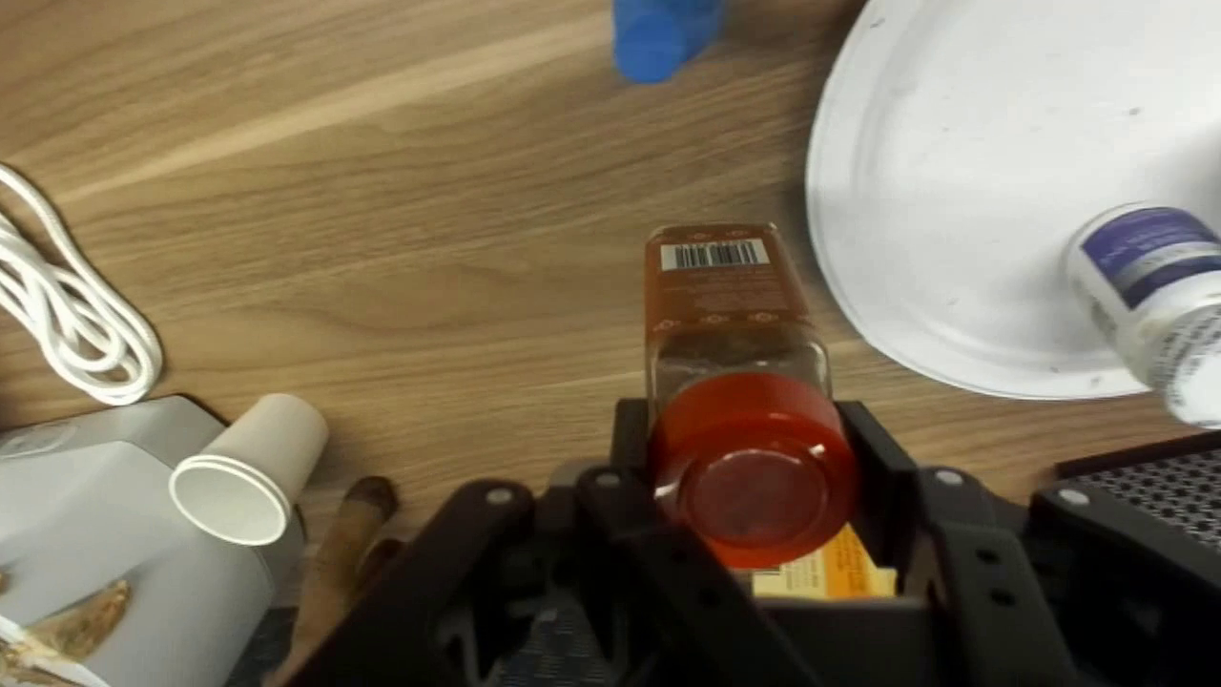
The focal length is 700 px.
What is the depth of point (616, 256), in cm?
31.9
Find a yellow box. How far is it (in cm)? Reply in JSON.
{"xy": [844, 569], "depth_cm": 33.4}
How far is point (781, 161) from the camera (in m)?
0.281
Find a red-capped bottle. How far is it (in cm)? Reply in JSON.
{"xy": [744, 411], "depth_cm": 13.5}
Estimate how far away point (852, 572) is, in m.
0.332
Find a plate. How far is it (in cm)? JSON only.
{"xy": [963, 181], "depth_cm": 27.2}
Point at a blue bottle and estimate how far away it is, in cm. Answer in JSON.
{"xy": [664, 39], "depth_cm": 16.0}
